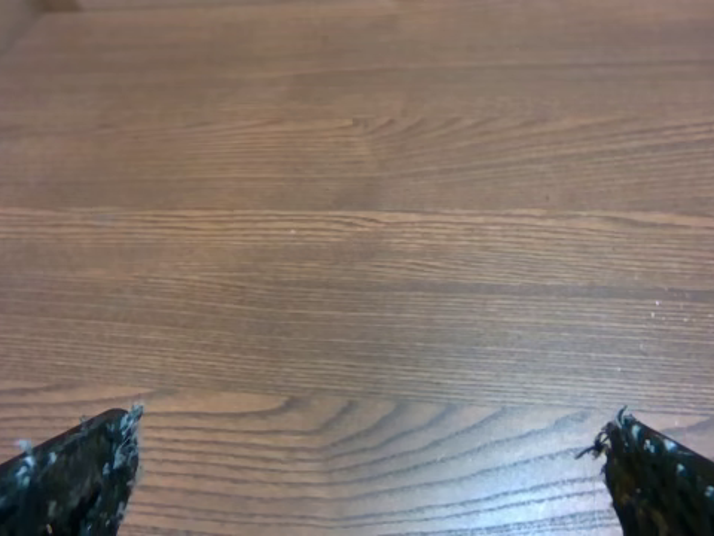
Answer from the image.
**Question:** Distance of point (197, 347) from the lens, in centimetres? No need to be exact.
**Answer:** 34 centimetres

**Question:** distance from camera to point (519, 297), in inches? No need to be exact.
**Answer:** 13 inches

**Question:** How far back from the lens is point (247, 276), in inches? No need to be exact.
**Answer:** 15 inches

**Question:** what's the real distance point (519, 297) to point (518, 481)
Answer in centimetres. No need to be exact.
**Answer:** 12 centimetres

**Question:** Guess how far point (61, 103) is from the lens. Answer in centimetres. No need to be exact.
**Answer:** 55 centimetres

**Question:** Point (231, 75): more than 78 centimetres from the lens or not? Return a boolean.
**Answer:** False

